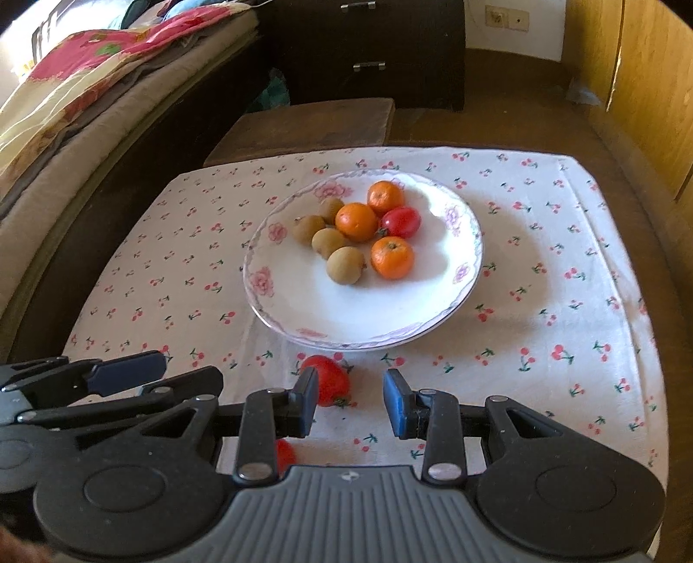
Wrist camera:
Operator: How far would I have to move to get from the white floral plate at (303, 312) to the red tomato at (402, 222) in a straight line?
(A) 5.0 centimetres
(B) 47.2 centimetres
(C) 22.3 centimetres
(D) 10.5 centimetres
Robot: D
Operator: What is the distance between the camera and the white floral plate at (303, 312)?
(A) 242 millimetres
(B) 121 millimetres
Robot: A
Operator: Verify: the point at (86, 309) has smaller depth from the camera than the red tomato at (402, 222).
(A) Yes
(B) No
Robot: B
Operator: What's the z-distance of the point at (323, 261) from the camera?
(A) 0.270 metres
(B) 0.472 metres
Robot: A
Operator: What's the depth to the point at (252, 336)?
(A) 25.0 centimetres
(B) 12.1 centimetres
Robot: A
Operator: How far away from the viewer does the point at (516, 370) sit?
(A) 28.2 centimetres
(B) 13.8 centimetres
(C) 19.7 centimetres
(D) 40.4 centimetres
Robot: C
